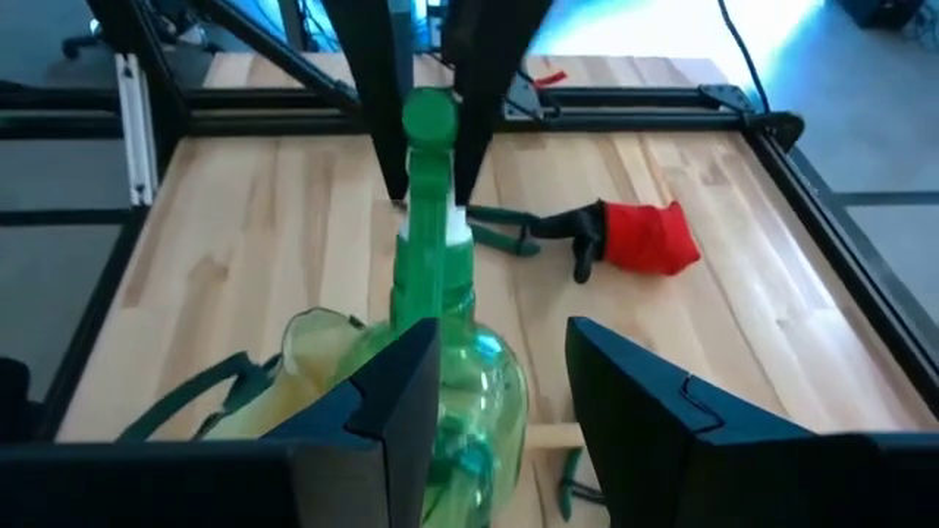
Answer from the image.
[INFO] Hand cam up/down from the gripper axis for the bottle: down
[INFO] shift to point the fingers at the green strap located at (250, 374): left: 0.13 m and down: 0.10 m
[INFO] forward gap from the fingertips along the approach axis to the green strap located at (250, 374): 0.13 m
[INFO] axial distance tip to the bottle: 0.04 m
